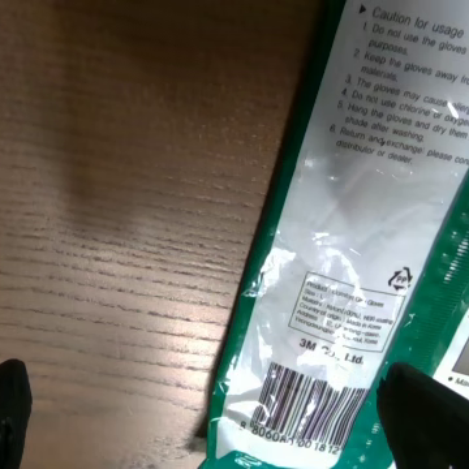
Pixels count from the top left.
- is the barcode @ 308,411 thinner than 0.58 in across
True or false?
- false
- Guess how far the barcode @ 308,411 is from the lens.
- Estimated at 15.2 cm.
